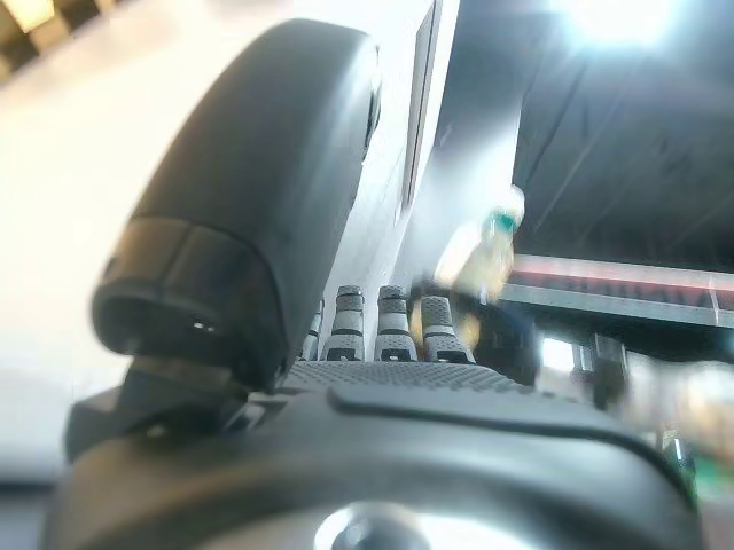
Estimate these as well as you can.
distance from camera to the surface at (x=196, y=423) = 5.2 cm
